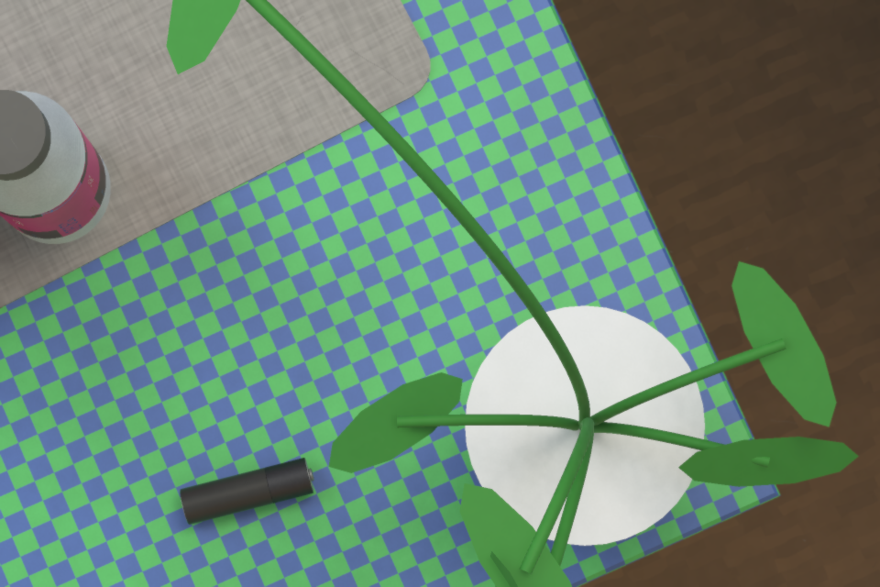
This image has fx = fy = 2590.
From where the picture was taken, the battery at (247,491) is about one hundred centimetres away.
The camera is separated from the point at (800,363) by eighty-seven centimetres.
In this image, the depth of the point at (621,340) is roughly ninety-four centimetres.
The depth of the point at (288,534) is one hundred one centimetres.
Measured from the camera, the point at (432,489) is one hundred one centimetres away.
